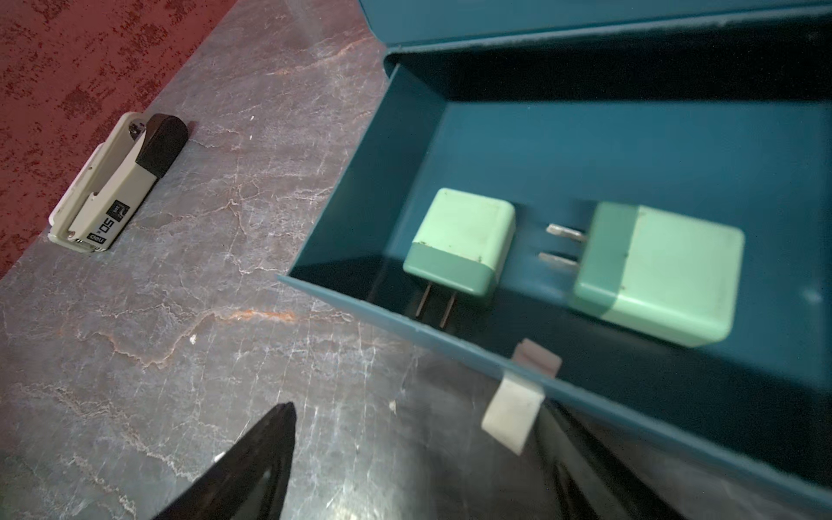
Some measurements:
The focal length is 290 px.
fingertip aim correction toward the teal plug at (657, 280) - Right by 8.3 centimetres / up by 3.6 centimetres
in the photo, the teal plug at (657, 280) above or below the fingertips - Above
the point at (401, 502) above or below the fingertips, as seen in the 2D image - Below
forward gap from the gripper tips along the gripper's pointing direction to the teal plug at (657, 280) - 2.3 centimetres
